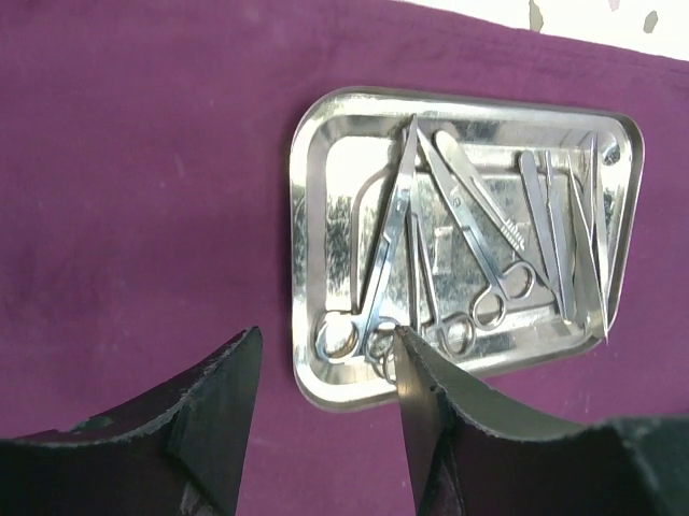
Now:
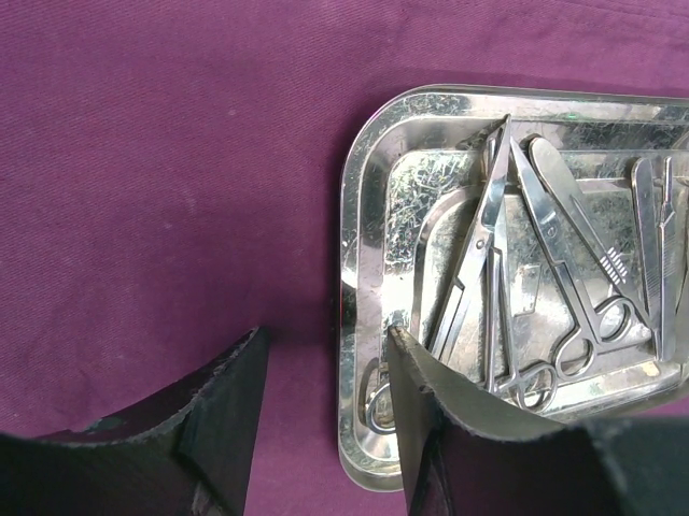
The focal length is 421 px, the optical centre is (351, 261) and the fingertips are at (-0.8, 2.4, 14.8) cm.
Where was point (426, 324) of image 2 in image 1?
[362, 272]
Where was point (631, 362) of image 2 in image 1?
[539, 320]
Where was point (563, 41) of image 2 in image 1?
[452, 63]
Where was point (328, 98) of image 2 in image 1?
[280, 96]
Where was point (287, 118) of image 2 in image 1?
[249, 108]
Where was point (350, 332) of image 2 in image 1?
[301, 273]
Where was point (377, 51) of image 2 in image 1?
[315, 65]
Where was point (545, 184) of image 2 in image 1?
[449, 167]
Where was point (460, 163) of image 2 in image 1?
[381, 148]
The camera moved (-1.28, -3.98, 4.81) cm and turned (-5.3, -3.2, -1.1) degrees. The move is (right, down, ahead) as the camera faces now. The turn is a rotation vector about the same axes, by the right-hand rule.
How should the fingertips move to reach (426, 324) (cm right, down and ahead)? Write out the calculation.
In image 1: (362, 272)
Lens distortion: small
Without the rotation = (362, 272) rotated by (5.3, 3.2, 1.1) degrees = (386, 233)
Parallax in y = 233 - 324 = -91 px
Pixels from centre = 233 - 261 = -28 px
Depth = (focal length · move down - pixels from centre · move ahead) / parallax = (421 · (-3.98) - (-28) · 4.81) / (-91) = (-1675.58 - (-134.68)) / (-91) = -1540.9 / (-91) = 16.9 cm
Right of the camera = (x - centre x) · depth / focal length = (426 - 351) · 16.9 / 421 = 3.0 cm
Down from the camera = (y - centre y) · depth / focal length = (324 - 261) · 16.9 / 421 = 2.5 cm
Offset = (right, down, depth) - fingertips = (3.0, 2.5, 16.9) - (-0.8, 2.4, 14.8) = (3.8, 0.1, 2.1) cm
If I closed now, would that point be between the fingertips? maybe
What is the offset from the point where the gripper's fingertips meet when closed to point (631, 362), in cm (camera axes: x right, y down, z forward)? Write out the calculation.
In image 1: (539, 320)
Lens distortion: small
Without the rotation = (539, 320) rotated by (5.3, 3.2, 1.1) degrees = (565, 286)
Parallax in y = 286 - 362 = -76 px
Pixels from centre = 286 - 261 = 25 px
Depth = (focal length · move down - pixels from centre · move ahead) / parallax = (421 · (-3.98) - 25 · 4.81) / (-76) = (-1675.58 - 120.25) / (-76) = -1795.83 / (-76) = 23.6 cm
Right of the camera ≈ 15.9 cm
Down from the camera ≈ 5.8 cm
Offset = (right, down, depth) - fingertips = (15.9, 5.8, 23.6) - (-0.8, 2.4, 14.8) = (16.7, 3.4, 8.8) cm
If I closed now, would that point be between the fingertips? no
